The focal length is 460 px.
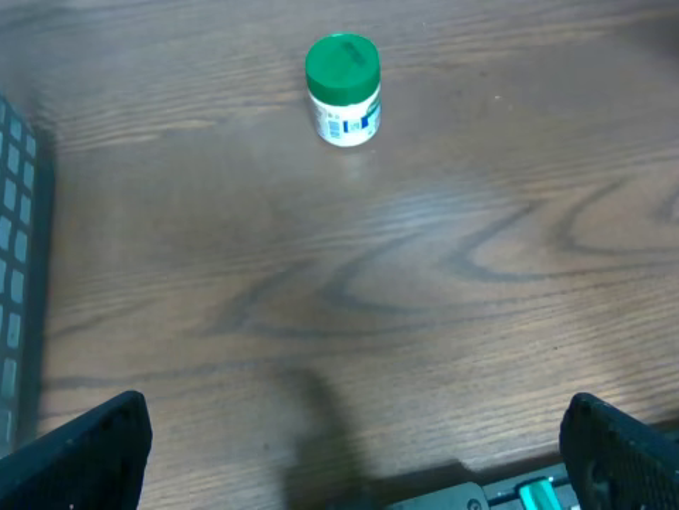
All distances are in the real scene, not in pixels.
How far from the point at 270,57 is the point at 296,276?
268mm

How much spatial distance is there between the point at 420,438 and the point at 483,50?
1.334ft

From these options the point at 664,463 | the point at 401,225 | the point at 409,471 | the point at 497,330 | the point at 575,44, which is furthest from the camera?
the point at 575,44

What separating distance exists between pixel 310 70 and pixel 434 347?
10.04 inches

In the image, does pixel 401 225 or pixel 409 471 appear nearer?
pixel 409 471

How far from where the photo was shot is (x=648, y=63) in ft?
1.564

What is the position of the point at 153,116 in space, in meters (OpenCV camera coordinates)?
(-0.198, -0.147, 0.493)

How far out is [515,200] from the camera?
1.386ft

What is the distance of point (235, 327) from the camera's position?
39.2 cm

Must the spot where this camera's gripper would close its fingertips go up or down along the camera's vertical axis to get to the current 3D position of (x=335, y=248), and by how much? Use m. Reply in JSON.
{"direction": "up", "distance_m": 0.039}

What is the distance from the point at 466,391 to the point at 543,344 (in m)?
0.076

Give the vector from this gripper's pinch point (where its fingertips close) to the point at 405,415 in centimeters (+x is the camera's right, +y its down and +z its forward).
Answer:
(5.0, 9.1, 26.0)

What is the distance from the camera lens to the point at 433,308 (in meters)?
0.387

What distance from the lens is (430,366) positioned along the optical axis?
0.368 meters

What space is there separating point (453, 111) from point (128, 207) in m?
0.338

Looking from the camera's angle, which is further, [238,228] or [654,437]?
[238,228]

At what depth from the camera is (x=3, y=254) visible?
13.90 inches

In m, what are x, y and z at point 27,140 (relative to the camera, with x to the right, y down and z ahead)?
(-0.282, -0.103, 0.419)

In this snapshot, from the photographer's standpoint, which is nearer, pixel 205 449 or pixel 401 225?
pixel 205 449

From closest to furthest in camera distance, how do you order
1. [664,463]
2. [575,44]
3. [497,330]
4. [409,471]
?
[664,463]
[409,471]
[497,330]
[575,44]

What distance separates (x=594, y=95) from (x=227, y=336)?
1.426 feet

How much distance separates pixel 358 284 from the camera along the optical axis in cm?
40.1

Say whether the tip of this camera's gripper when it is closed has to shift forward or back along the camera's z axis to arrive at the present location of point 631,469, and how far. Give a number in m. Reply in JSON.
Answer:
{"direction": "back", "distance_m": 0.024}

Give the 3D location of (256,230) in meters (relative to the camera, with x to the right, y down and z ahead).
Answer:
(-0.076, -0.023, 0.429)

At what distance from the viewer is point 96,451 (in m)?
0.079

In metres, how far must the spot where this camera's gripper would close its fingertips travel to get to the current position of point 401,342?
0.289

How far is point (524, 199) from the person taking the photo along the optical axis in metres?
0.423
